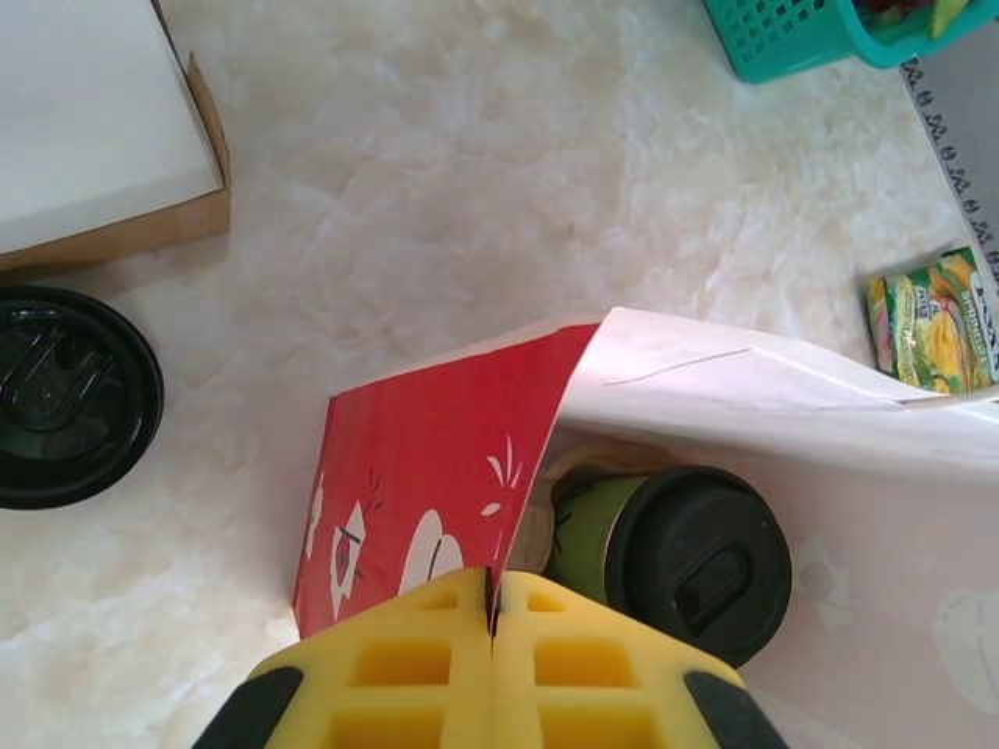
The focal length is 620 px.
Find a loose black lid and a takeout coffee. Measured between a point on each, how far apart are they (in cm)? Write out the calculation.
Loose black lid: at (71, 395), depth ≈ 25.7 cm
Takeout coffee: at (695, 562), depth ≈ 24.2 cm
Gap in the image plane ≈ 26.6 cm
Depth gap = 25.7 - 24.2 = 1.5 cm
Distance = sqrt(gap in the image plane^2 + depth gap^2) = sqrt(26.6^2 + 1.5^2) = 26.6 cm
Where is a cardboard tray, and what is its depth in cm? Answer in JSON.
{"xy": [95, 149], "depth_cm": 24.8}
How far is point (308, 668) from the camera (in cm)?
6.4
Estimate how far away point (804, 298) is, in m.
0.46
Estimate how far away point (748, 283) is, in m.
0.44
